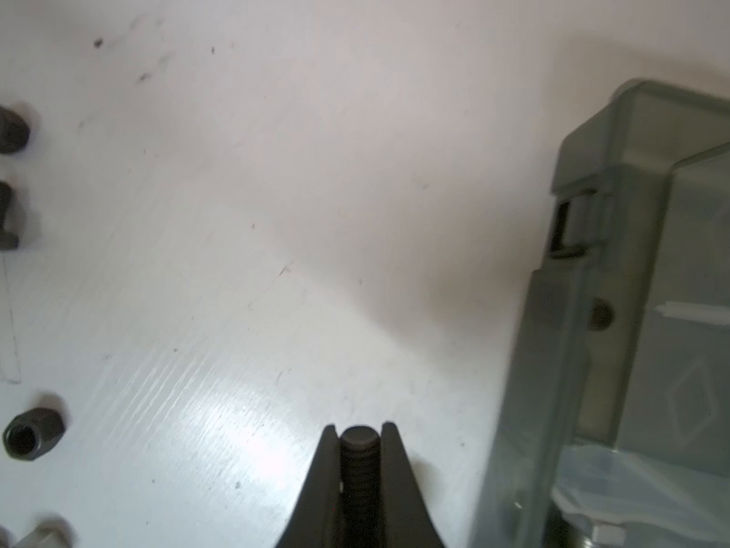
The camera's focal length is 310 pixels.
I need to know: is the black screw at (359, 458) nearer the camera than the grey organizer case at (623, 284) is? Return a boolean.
true

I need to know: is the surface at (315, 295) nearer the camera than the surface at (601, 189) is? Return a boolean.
false

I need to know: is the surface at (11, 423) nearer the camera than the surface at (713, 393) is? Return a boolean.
false

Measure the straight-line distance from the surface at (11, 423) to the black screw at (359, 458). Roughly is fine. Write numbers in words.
eight inches

